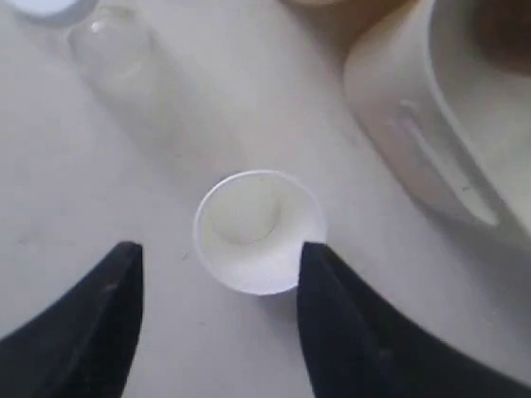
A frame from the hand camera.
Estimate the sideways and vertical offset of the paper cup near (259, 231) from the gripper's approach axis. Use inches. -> 1.1 inches right, then 4.1 inches down
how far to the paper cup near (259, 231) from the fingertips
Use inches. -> About 8.9 inches
